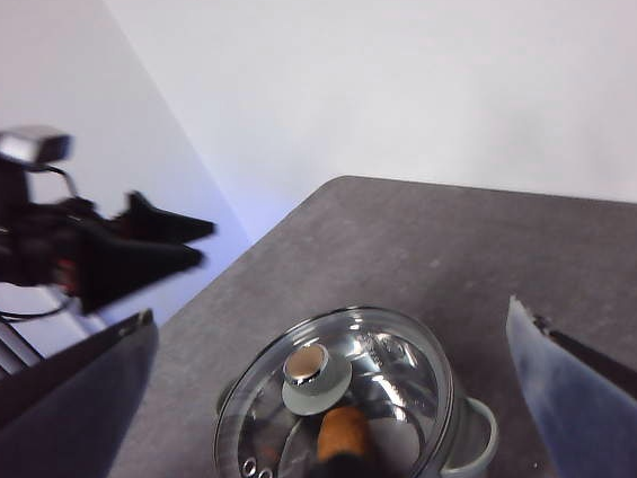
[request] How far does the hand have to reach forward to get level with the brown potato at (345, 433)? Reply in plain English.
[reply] Looking down the gripper's axis, the fingertips are behind the brown potato at (345, 433) by 26.0 cm.
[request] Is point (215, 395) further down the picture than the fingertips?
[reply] Yes.
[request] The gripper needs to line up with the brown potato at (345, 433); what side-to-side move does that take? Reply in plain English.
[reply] The lateral move that lines the hand up with the brown potato at (345, 433) is 0.9 cm to the right.
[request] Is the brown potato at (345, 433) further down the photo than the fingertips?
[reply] Yes.
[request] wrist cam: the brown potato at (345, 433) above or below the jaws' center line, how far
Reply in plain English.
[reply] For the arm to point straight at the brown potato at (345, 433), its up/down shift in the gripper's own frame is 28.3 cm down.
